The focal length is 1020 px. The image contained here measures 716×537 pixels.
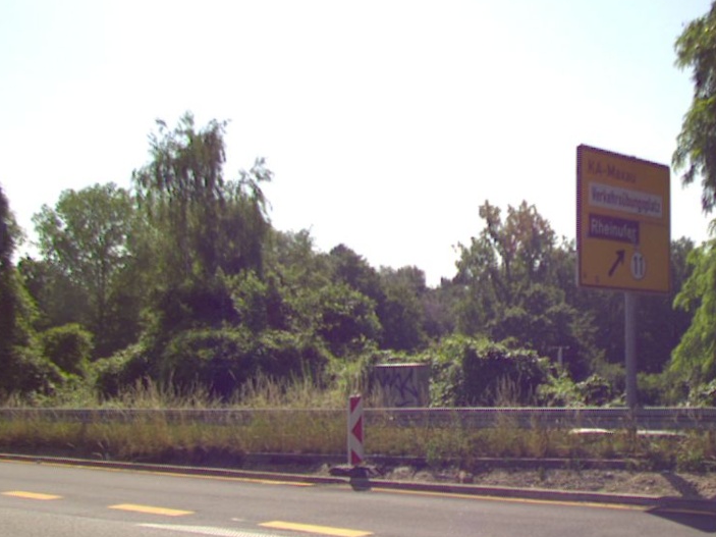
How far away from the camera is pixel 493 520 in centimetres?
1064

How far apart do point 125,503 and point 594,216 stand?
734 cm

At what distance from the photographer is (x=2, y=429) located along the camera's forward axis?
941 inches

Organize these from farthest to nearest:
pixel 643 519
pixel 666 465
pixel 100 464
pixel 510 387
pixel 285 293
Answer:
1. pixel 285 293
2. pixel 100 464
3. pixel 510 387
4. pixel 666 465
5. pixel 643 519

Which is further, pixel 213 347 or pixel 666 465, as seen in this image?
pixel 213 347

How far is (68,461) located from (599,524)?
14.2 metres

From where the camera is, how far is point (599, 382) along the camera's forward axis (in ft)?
59.0

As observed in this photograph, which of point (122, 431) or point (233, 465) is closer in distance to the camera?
point (233, 465)

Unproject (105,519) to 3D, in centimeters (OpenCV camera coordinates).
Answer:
(-297, 288, 1201)

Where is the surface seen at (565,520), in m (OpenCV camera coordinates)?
(2.23, 2.61, 10.55)

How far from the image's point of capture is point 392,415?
16.2 meters

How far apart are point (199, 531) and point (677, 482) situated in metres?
6.17

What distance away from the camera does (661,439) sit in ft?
44.6

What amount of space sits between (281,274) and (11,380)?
26.7 ft

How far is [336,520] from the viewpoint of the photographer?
36.4 ft

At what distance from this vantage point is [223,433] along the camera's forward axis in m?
18.5

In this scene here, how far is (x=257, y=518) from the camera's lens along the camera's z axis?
11568 millimetres

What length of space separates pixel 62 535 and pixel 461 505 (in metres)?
4.58

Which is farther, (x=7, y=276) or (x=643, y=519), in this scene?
(x=7, y=276)

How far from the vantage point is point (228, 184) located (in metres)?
33.2

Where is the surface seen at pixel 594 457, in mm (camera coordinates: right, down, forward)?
(3377, 2605, 14101)

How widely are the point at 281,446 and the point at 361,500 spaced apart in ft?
14.4

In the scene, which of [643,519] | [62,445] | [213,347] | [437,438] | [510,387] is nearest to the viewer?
[643,519]
